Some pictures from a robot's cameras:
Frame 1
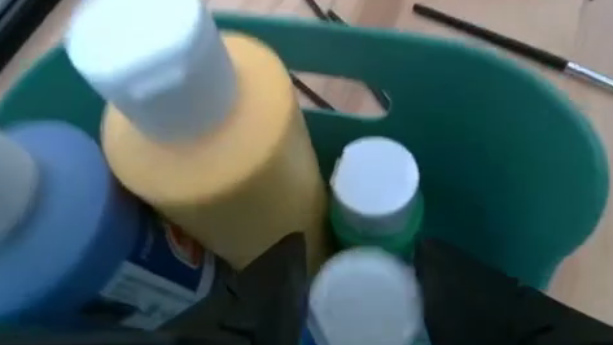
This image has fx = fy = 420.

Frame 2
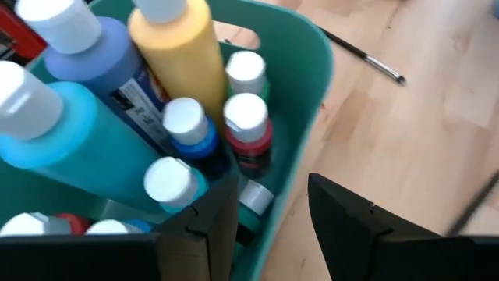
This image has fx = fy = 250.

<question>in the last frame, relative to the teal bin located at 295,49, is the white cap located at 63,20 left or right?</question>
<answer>left</answer>
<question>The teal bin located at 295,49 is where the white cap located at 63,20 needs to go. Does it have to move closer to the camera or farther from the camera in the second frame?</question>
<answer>farther</answer>
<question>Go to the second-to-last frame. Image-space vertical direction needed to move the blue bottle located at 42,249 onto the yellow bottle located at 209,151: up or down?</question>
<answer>up</answer>
